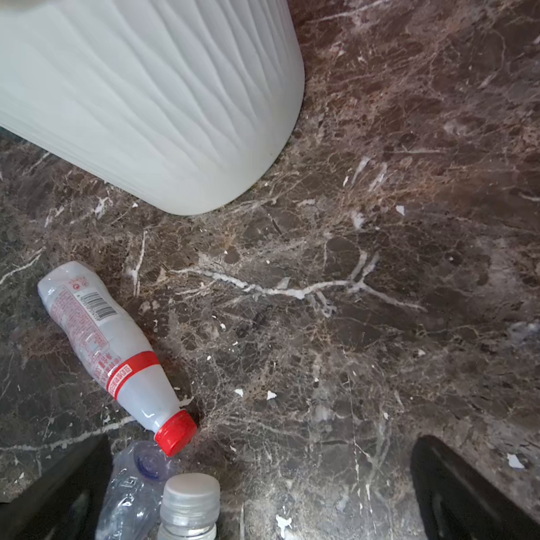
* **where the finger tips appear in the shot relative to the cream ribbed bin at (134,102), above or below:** below
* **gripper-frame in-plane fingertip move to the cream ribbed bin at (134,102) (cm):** left: 7.5; up: 9.4
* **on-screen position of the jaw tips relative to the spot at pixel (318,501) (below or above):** above
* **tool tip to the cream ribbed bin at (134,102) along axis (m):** 0.139
